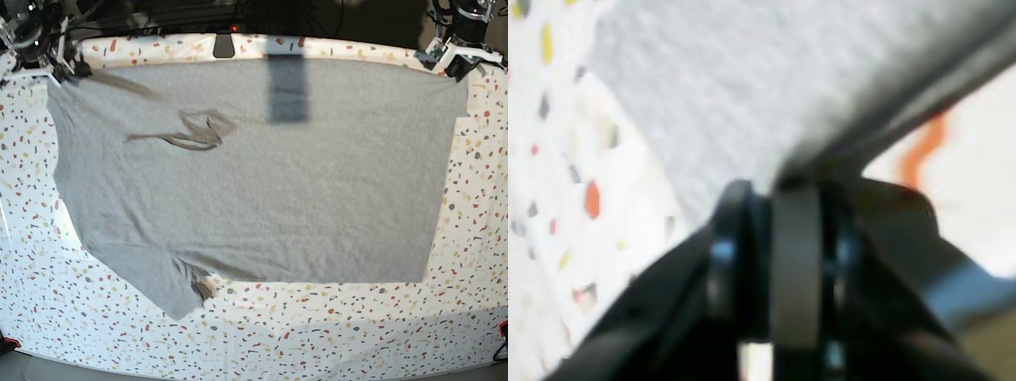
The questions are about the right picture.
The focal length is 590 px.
(1) depth of the point at (961, 205)
(in cm) A rough figure will do. Say it as you would aloud.
Solution: Eleven centimetres.
(2) Give me the range from the camera to the point at (698, 2). (in cm) A rough figure will do. Say it as you would aloud.
Solution: Fifteen centimetres.
(3) The point at (907, 26) — depth? (in cm) A rough figure will do. Say it as you would aloud.
Solution: Eleven centimetres.
(4) I'd like the distance from the camera to the point at (668, 280). (in cm) A rough figure will do. Say it as you would aloud.
Solution: Nine centimetres.
(5) In this picture, how far from the camera is the point at (855, 11)? (in cm) A rough figure will do. Say it as you would aloud.
Solution: Twelve centimetres.
(6) What's the camera depth reading for the point at (910, 91)? (in cm) A rough figure will do. Say it as you would aloud.
Solution: Eleven centimetres.
(7) Please estimate how far the point at (698, 2) lies from the point at (909, 13). (in cm) A rough figure will do. Say it as you would aloud.
Solution: Six centimetres.
(8) How far does the camera sit from the point at (909, 13)? (in cm) A rough figure will do. Say it as you would aloud.
Solution: Eleven centimetres.
